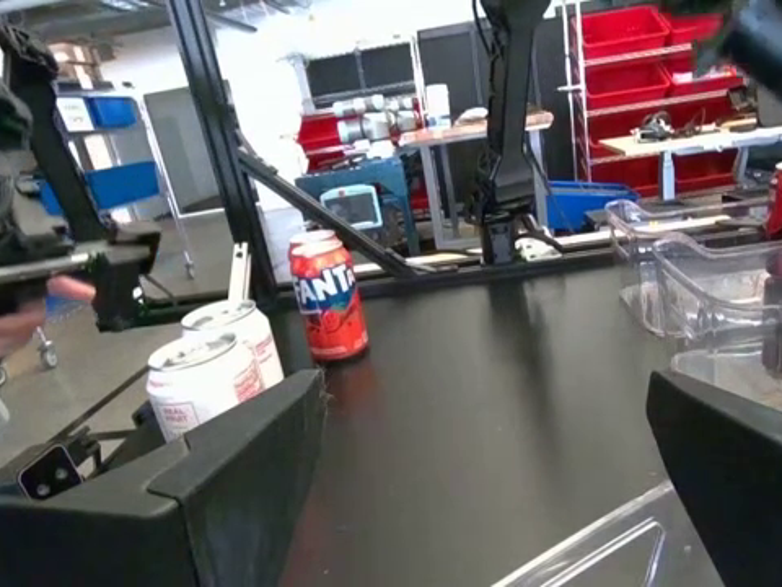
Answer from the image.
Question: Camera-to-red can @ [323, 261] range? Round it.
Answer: around 54 cm

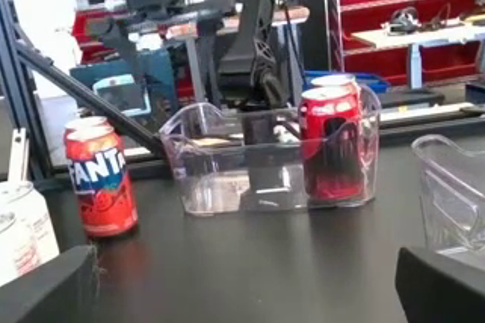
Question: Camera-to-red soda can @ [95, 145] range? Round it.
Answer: around 54 cm

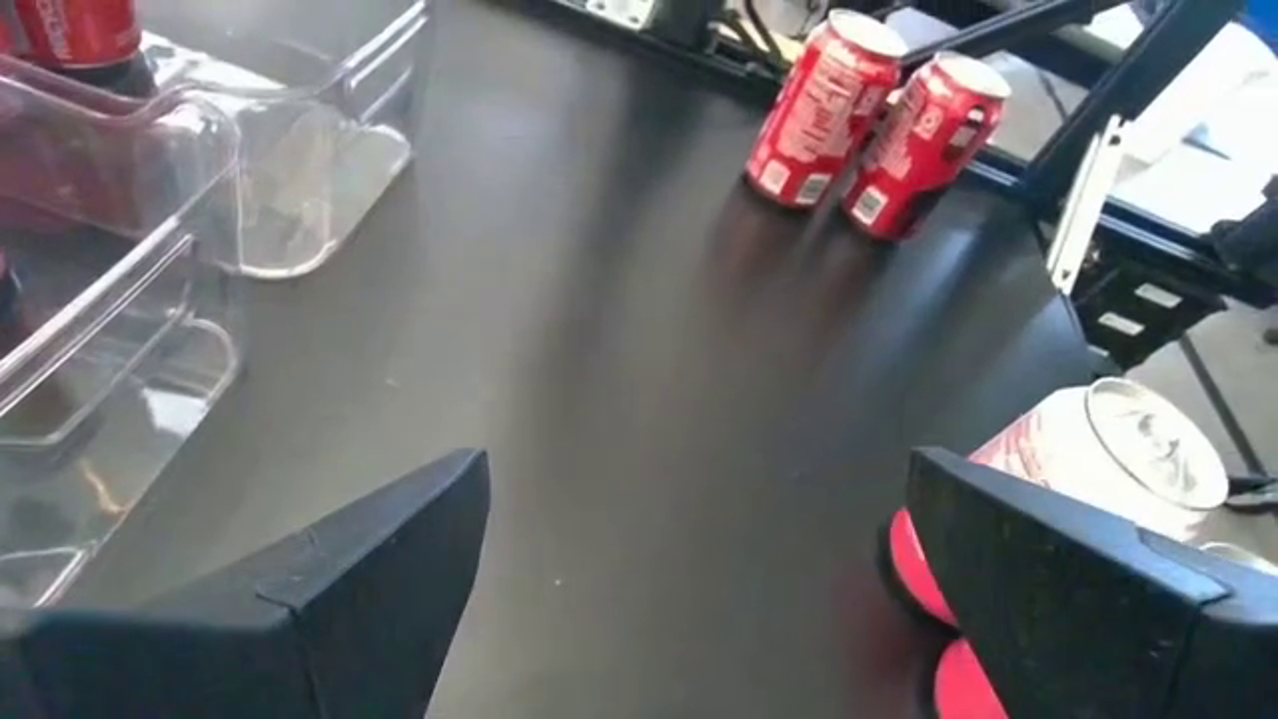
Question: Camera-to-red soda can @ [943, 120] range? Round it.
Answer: around 41 cm

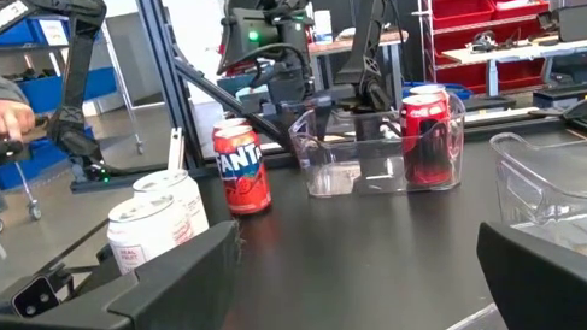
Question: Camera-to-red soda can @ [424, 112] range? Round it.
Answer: around 53 cm

